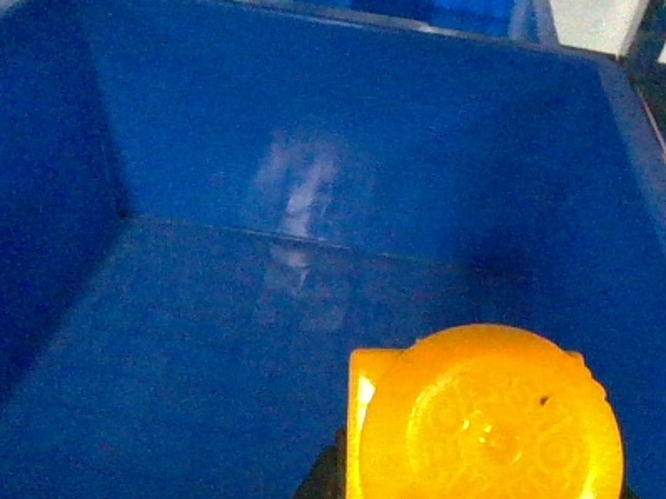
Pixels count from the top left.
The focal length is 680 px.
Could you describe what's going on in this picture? The camera looks down into a blue container with a smooth, slightly shiny interior. A yellow-orange object with a round, embossed face sits close to the camera at the lower right. The visible floor of the container looks empty, and some blue and white shapes show beyond the far rim.
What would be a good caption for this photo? A bright yellow-orange object with a round face stands out against the inside of a blue bin.
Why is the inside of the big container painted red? The inside of the container is actually blue, not red.
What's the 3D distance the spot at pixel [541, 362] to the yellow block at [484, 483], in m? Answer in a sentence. My estimate is 0.015 metres.
